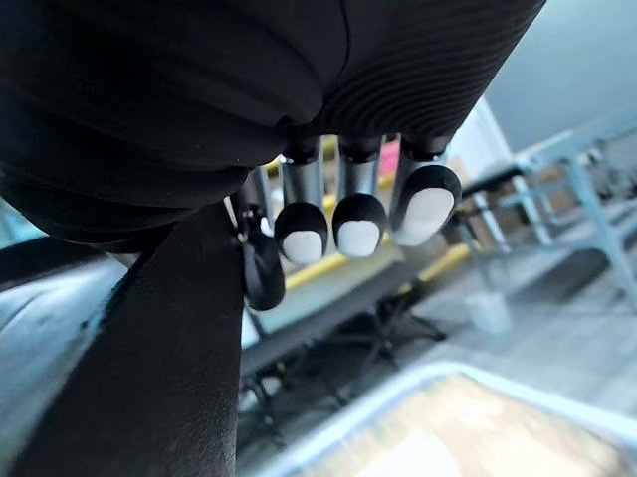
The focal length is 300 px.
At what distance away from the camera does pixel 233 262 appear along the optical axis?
0.108 meters

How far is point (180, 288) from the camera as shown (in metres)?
0.068

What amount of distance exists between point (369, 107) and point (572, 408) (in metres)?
0.223

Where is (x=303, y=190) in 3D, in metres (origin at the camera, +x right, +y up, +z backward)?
(-0.004, 0.026, -0.127)

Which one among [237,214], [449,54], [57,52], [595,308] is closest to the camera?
[57,52]

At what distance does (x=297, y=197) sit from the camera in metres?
0.129

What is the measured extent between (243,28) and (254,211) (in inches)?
3.20

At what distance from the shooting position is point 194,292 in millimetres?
74

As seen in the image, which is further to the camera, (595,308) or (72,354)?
(595,308)

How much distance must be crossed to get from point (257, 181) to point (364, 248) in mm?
55

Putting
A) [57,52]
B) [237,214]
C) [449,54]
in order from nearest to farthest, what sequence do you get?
[57,52] → [449,54] → [237,214]

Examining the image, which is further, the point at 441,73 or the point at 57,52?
the point at 441,73

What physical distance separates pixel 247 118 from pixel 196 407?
5.9 cm

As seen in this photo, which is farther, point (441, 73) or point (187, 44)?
point (441, 73)

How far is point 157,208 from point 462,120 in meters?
0.086

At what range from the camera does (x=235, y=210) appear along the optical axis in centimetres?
12.0

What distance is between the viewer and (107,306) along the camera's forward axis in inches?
1.93

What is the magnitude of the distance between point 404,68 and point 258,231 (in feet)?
0.236

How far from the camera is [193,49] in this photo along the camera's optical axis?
4.1 cm

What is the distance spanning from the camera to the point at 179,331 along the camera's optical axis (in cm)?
6.3

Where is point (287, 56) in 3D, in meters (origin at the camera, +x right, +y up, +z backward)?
(-0.004, 0.032, -0.048)

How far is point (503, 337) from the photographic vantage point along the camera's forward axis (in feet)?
3.545

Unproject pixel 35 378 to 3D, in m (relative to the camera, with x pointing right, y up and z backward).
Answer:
(-0.042, -0.019, -0.045)
